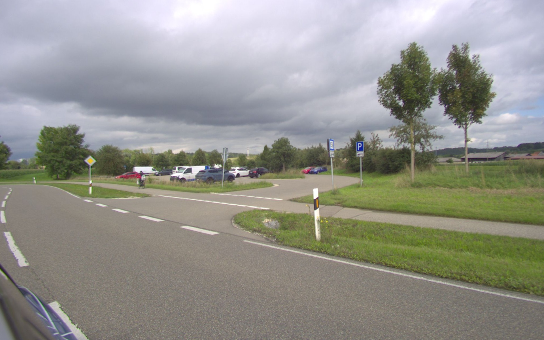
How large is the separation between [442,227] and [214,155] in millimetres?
50267

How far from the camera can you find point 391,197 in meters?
12.4

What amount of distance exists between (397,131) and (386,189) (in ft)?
36.3

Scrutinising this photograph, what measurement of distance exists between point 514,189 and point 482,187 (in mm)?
1095

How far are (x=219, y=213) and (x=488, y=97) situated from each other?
53.2 ft

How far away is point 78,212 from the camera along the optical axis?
11.5 metres

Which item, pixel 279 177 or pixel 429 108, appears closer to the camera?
pixel 429 108

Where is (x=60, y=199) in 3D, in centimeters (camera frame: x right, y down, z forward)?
(-1306, 189, 1778)

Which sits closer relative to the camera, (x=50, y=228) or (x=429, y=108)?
(x=50, y=228)

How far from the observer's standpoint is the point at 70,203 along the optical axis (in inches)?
620

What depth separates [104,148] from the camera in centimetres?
7125

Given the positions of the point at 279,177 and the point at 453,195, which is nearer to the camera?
the point at 453,195

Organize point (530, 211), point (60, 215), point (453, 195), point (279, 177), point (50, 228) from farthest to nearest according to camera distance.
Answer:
1. point (279, 177)
2. point (453, 195)
3. point (60, 215)
4. point (530, 211)
5. point (50, 228)

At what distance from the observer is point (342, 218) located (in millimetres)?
9546

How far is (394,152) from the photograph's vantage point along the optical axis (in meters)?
27.6

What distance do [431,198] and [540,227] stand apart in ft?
13.1

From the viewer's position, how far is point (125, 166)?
250 ft

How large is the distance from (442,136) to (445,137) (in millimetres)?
371

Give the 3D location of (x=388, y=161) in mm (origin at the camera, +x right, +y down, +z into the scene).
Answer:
(12095, -783, 28317)

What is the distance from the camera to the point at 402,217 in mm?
9607

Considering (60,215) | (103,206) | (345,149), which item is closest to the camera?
(60,215)

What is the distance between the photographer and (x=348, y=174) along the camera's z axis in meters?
43.8

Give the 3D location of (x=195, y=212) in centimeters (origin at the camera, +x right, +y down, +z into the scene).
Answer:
(-288, 168, 1134)
